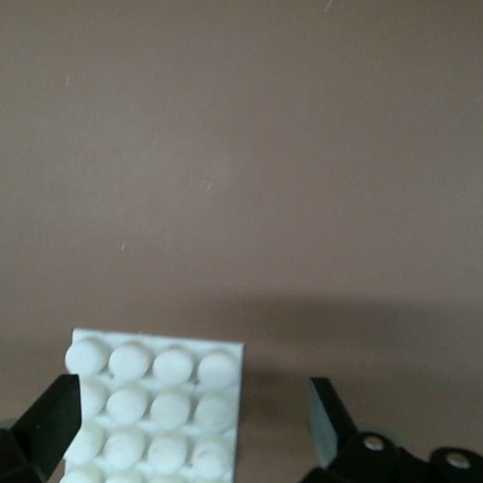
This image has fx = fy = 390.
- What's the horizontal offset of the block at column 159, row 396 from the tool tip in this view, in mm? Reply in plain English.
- Compared with the fingertips, the block at column 159, row 396 sits off to the side by 26 mm to the left.
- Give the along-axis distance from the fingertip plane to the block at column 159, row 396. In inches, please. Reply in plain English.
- For the fingertips to be even with the block at column 159, row 396, the arm must advance 2.2 in.
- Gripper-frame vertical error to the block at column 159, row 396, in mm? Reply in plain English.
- The gripper's vertical error to the block at column 159, row 396, expressed in its own frame, is 35 mm down.
